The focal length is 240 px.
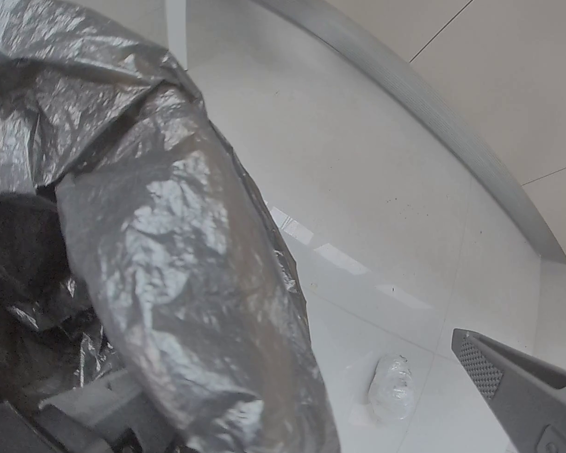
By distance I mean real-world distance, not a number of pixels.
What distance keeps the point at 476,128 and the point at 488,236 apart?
278 millimetres

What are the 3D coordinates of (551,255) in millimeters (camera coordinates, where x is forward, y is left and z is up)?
(486, -883, -114)

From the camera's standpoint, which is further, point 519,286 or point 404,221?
point 519,286

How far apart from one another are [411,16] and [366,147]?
0.789ft

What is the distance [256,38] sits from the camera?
39.4cm

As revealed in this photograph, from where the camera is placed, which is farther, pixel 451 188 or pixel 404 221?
pixel 451 188

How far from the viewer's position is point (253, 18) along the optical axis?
406 mm

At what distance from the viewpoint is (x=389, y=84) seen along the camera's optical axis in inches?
17.21

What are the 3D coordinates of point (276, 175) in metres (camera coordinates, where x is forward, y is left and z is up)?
(0.339, 0.011, 0.071)

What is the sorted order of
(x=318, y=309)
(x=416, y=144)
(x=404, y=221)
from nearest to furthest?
(x=318, y=309)
(x=404, y=221)
(x=416, y=144)

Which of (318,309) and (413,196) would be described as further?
(413,196)

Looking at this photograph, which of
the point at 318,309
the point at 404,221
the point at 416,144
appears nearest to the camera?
the point at 318,309

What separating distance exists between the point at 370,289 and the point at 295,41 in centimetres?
49.6

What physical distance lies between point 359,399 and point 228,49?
1.990 ft

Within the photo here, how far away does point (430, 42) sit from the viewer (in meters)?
0.28

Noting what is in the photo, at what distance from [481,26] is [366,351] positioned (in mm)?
525

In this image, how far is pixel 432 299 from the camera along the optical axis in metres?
0.37

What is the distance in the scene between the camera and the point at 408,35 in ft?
0.95

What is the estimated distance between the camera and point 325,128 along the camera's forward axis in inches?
15.08

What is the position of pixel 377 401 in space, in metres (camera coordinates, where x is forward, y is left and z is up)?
(0.297, -0.130, -0.268)

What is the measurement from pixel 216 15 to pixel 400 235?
557mm

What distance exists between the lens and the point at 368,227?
0.36 meters

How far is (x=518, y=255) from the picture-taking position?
0.49 m
